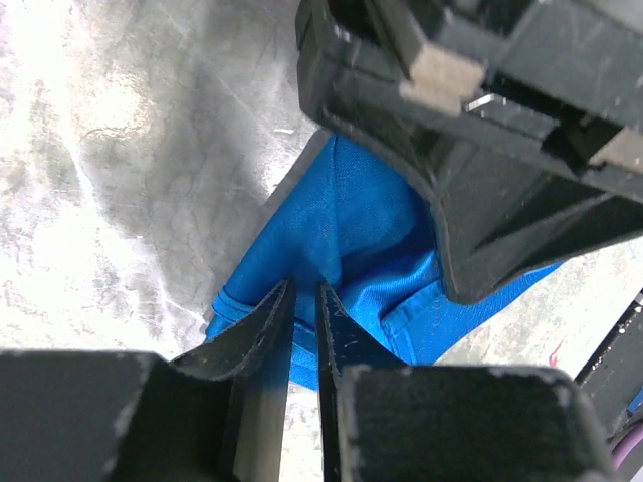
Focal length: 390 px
Query: what is distance of the point at x=576, y=102 to the camera
Roughly is fine.
Result: Depth: 0.06 m.
Query: What depth does the camera see the point at x=424, y=327 at? Roughly is fine.
Result: Roughly 0.17 m from the viewpoint.
Query: Compute the depth of the point at x=639, y=255 in camera coordinates. Roughly is fine.
Result: I'd say 0.22 m.
Query: What's the z-distance of the point at x=213, y=105 from the camera? Roughly is fine.
Result: The point at x=213, y=105 sits about 0.13 m away.
